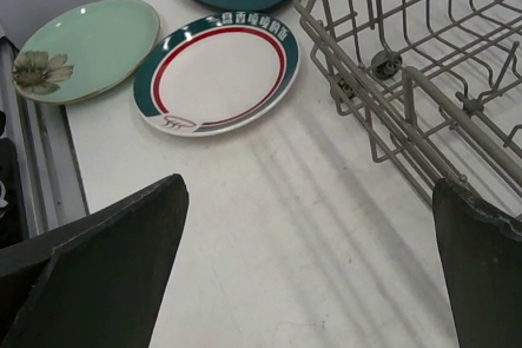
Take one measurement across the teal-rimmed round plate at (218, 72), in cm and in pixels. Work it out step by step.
True span ≈ 19.6 cm
Opposite edges: (140, 112), (292, 36)
Span in the image = sqrt((292 - 140)^2 + (112 - 36)^2) = 170 px
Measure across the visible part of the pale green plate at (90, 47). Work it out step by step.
True span ≈ 19.6 cm
Opposite edges: (15, 83), (158, 19)
Span in the image = sqrt((158 - 15)^2 + (83 - 19)^2) = 157 px
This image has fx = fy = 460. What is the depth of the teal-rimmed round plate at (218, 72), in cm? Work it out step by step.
Distance = focal length * true span / span in the image = 460 * 19.6 / 170 = 53.0 cm
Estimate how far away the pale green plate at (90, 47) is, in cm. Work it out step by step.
Distance = focal length * true span / span in the image = 460 * 19.6 / 157 = 57.4 cm
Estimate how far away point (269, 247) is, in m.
0.417
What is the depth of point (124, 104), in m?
0.556
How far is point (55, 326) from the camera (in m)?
0.078
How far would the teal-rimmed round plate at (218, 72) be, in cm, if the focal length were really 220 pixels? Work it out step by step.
Distance = focal length * true span / span in the image = 220 * 19.6 / 170 = 25.4 cm
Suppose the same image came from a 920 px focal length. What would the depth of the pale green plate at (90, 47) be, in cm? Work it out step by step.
Distance = focal length * true span / span in the image = 920 * 19.6 / 157 = 114.9 cm
